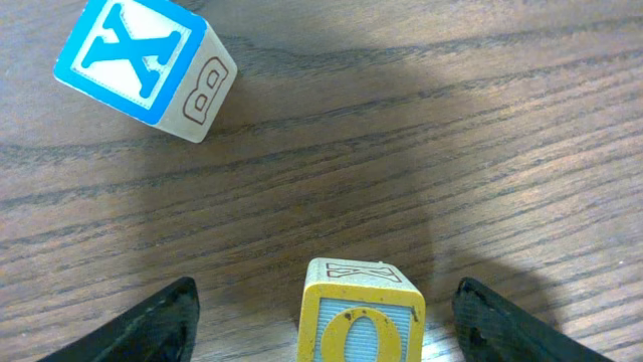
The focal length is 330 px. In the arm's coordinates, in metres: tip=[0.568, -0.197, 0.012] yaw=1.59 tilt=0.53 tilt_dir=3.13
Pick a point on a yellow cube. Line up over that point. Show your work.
Yellow cube: pixel (363, 305)
Where the gripper would land: (320, 297)
Gap right in the image ≈ 0.010 m
Gap up in the image ≈ 0.002 m
Image right, in the arm's axes = (cos(yaw), sin(yaw)) = (cos(1.59), sin(1.59)) = (-0.019, 1.000)
Image up, in the arm's axes = (-sin(yaw), cos(yaw)) = (-1.000, -0.019)
Move = gap right * image right + gap up * image up = 0.010 * (-0.019, 1.000) + 0.002 * (-1.000, -0.019) = (-0.002, 0.010) m
Target = tip + move = (0.568, -0.197) + (-0.002, 0.010) = (0.566, -0.187) m
Distance to move = sqrt((-0.002)^2 + 0.010^2) = 0.010 m
Already lined up (within 0.02 m)? 0.010 < 0.02, so yes
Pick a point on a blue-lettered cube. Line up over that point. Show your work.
Blue-lettered cube: pixel (146, 59)
Where the gripper would land: (320, 297)
Gap right in the image ≈ -0.046 m
Gap up in the image ≈ 0.063 m
Image right, in the arm's axes = (cos(yaw), sin(yaw)) = (cos(1.59), sin(1.59)) = (-0.019, 1.000)
Image up, in the arm's axes = (-sin(yaw), cos(yaw)) = (-1.000, -0.019)
Move = gap right * image right + gap up * image up = -0.046 * (-0.019, 1.000) + 0.063 * (-1.000, -0.019) = (-0.062, -0.047) m
Target = tip + move = (0.568, -0.197) + (-0.062, -0.047) = (0.506, -0.244) m
Distance to move = sqrt((-0.062)^2 + (-0.047)^2) = 0.078 m
Already lined up (within 0.02 m)? 0.078 >= 0.02, so no
